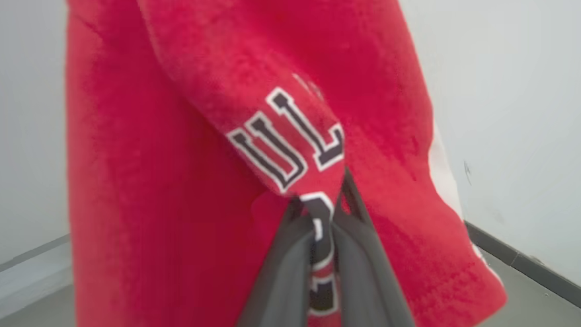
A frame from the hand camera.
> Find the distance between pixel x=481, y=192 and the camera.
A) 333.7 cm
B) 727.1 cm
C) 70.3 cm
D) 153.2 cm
C)
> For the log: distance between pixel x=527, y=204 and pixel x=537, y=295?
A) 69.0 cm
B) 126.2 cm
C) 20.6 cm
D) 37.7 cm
C)
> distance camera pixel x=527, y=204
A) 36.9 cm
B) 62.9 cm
B)
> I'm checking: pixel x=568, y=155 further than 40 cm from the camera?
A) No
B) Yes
B)
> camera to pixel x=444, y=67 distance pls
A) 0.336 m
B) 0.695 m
B)
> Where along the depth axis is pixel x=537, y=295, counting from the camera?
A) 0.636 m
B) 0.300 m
A)
